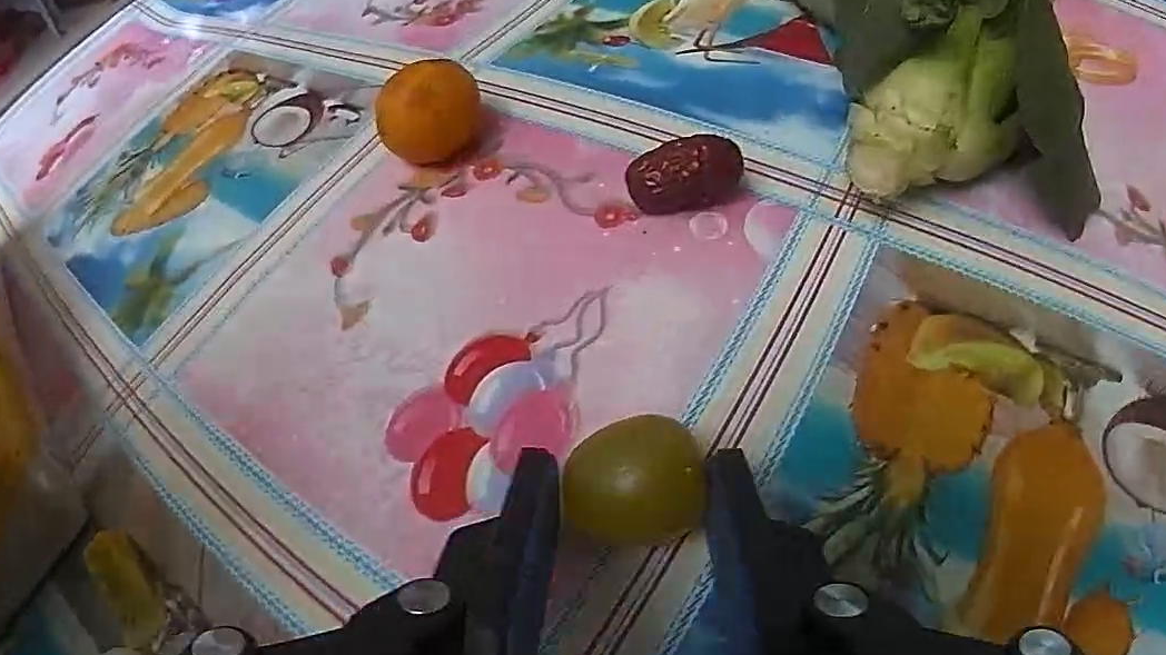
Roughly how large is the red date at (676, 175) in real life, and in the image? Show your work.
Actual span ≈ 3.0 cm
Opposite edges: (627, 186), (742, 161)
Span in pixels = √((742 − 627)² + (186 − 161)²) = 118 px
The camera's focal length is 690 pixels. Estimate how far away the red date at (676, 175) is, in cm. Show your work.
Distance = focal length × actual span / span in pixels = 690 × 3.0 / 118 = 17.5 cm
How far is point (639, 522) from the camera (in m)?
0.111
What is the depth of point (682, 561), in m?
0.121
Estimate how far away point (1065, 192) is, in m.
0.150
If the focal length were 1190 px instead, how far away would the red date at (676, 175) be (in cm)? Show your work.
Distance = focal length × actual span / span in pixels = 1190 × 3.0 / 118 = 30.3 cm
